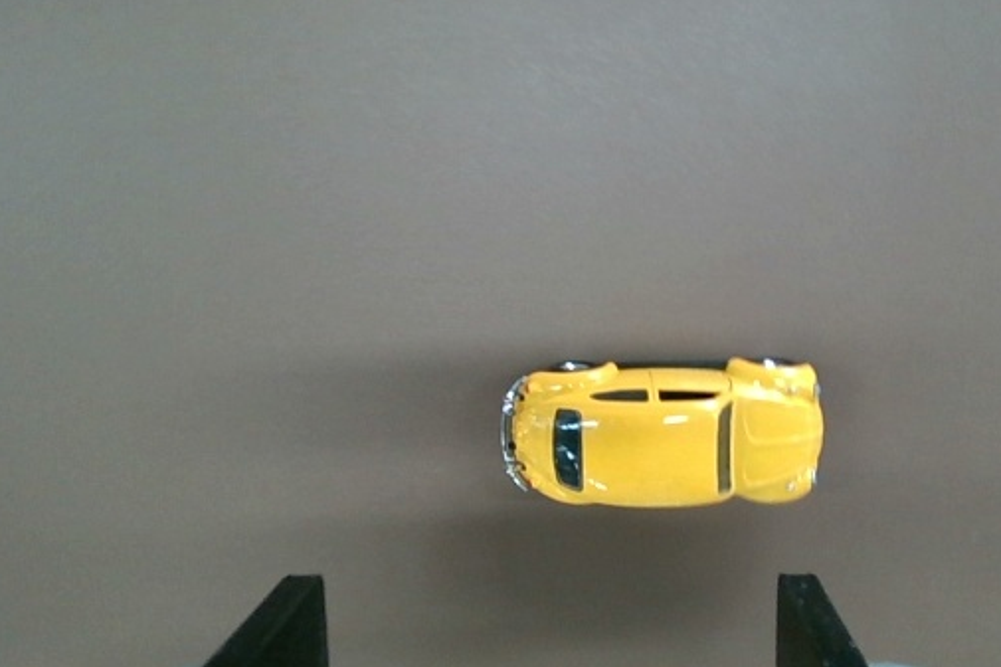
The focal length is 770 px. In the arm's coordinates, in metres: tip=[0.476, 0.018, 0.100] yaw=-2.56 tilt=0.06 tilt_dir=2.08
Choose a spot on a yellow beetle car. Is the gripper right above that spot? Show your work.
Yellow beetle car: pixel (616, 432)
Going straight down, the gripper lands at: (570, 459)
Error right in the image ≈ 0.015 m
Error up in the image ≈ 0.010 m
Image right, in the arm's axes = (cos(yaw), sin(yaw)) = (cos(-2.56), sin(-2.56)) = (-0.836, -0.549)
Image up, in the arm's axes = (-sin(yaw), cos(yaw)) = (0.549, -0.836)
Move = error right × image right + error up × image up = 0.015 × (-0.836, -0.549) + 0.010 × (0.549, -0.836) = (-0.007, -0.017) m
Target = tip + move = (0.476, 0.018) + (-0.007, -0.017) = (0.469, 0.001) m
Length of the move = √((-0.007)² + (-0.017)²) = 0.018 m
Lined up (within 0.02 m)? 0.018 < 0.02, so yes
